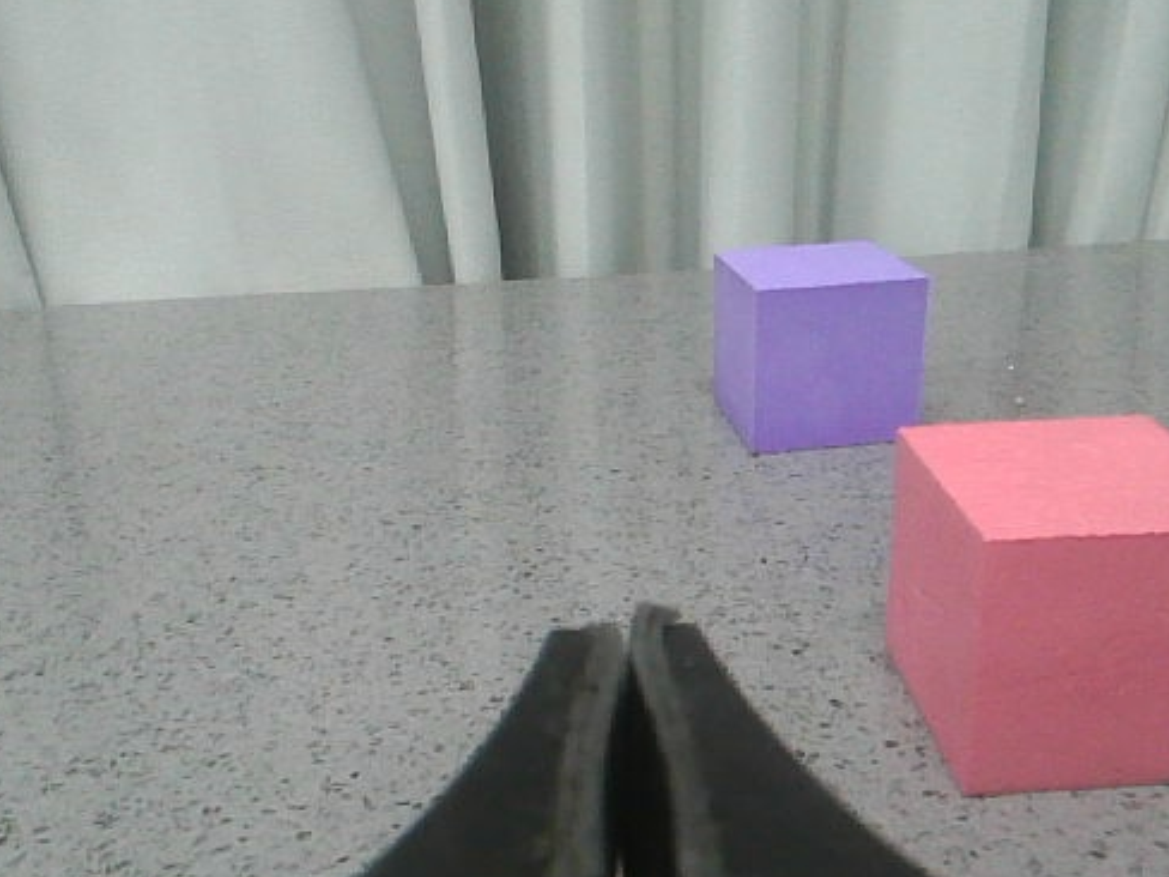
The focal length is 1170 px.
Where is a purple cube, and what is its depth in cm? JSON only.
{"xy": [818, 322], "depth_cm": 39.6}
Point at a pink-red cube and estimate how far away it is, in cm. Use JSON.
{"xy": [1088, 578], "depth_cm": 22.5}
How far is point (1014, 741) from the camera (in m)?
0.238
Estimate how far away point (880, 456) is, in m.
0.405
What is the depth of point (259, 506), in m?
0.384
